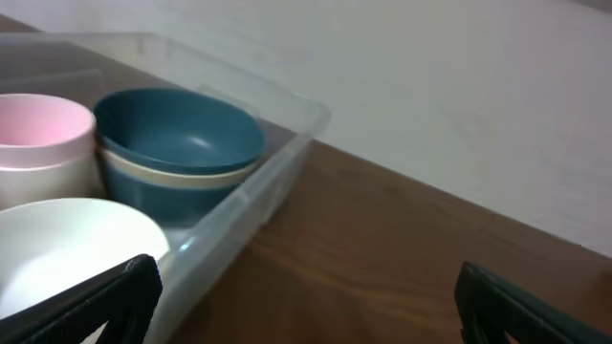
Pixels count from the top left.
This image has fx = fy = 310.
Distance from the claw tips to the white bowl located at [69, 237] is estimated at 21.0 cm.
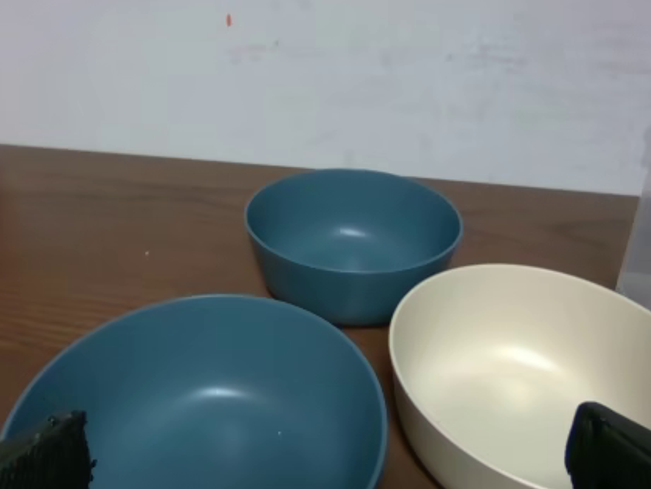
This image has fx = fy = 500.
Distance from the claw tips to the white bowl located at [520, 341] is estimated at 28.2 cm.
